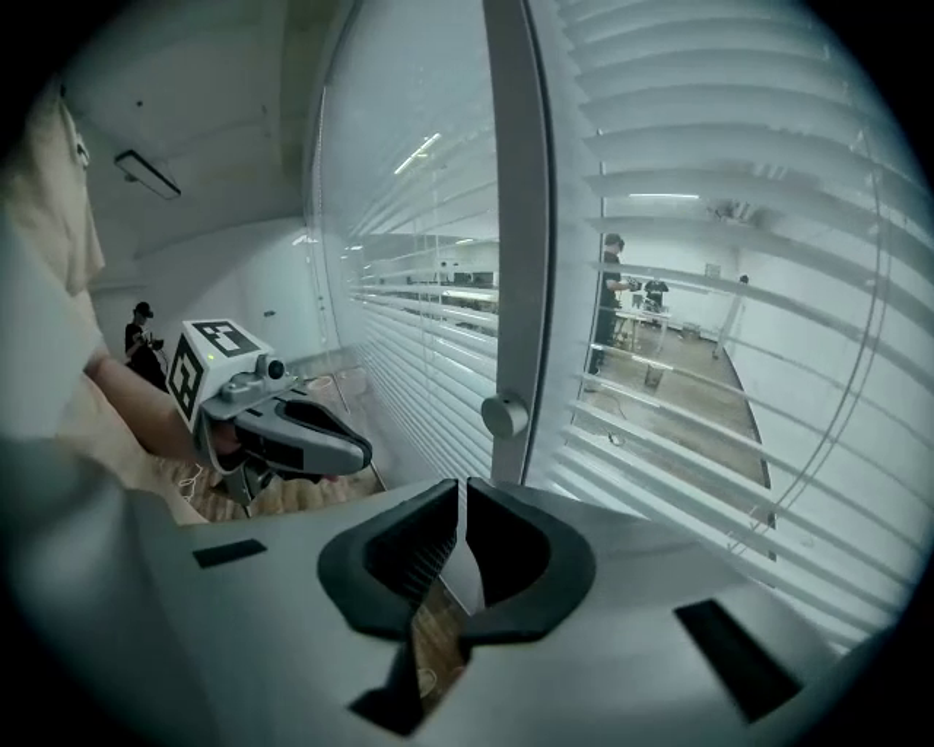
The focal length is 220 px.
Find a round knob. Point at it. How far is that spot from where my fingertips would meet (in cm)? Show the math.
Where the fingertips would meet: at (452, 475), depth: about 10.7 cm
Round knob: at (504, 416), depth: about 14.6 cm
Ahead = object depth - fingertip depth = 14.6 - 10.7 = 3.9 cm
Right of the fingertips: about 3.2 cm
Down from the fingertips: about -2.2 cm
Straight-line distance = sqrt(ahead^2 + right^2 + down^2) = sqrt(3.9^2 + 3.2^2 + (-2.2)^2) = 5.5 cm
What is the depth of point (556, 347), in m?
0.121
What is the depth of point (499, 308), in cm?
13.4
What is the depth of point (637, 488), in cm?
11.3
